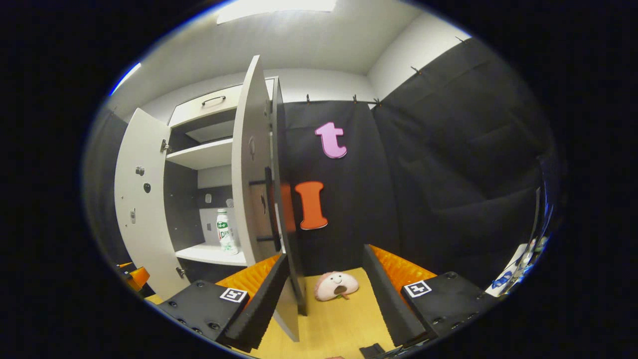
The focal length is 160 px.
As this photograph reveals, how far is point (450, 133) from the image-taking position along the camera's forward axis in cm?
59.9

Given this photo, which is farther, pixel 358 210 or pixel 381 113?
pixel 381 113

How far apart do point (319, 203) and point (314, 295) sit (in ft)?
1.93

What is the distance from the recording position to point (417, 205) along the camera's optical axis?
0.85 metres

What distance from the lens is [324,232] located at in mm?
921

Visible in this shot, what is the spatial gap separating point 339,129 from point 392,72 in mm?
1293

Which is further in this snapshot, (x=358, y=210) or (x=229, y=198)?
(x=358, y=210)

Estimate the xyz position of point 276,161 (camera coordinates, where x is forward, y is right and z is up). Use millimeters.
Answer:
(445, -124, 71)

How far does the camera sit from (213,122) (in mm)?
549

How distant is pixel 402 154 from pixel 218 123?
1087mm

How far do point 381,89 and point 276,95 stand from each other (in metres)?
1.66

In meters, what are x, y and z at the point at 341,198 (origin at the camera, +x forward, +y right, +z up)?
(0.958, 0.133, -0.106)

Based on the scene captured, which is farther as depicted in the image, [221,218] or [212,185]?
[212,185]

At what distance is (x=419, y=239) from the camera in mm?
815

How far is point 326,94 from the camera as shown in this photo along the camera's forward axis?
1546mm

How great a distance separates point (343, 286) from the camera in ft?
2.01

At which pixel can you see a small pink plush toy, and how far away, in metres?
(337, 284), 0.603 metres

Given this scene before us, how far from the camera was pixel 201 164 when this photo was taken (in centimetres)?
63.5

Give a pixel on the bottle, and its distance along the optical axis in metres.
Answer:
(225, 232), 0.529 metres
